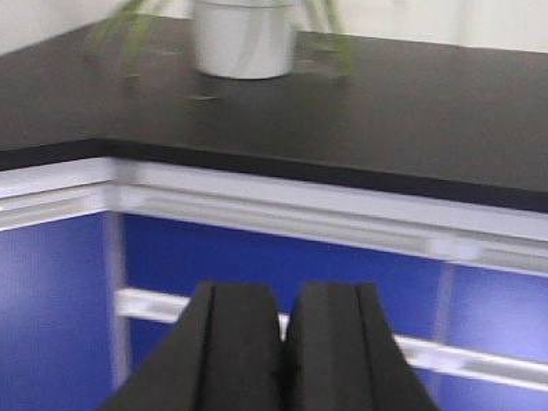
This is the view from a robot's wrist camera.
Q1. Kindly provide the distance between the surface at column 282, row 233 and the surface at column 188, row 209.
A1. roughly 116mm

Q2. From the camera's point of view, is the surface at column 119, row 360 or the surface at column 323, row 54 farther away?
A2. the surface at column 323, row 54

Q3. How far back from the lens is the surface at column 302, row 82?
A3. roughly 1005mm

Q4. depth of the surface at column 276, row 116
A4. roughly 857mm

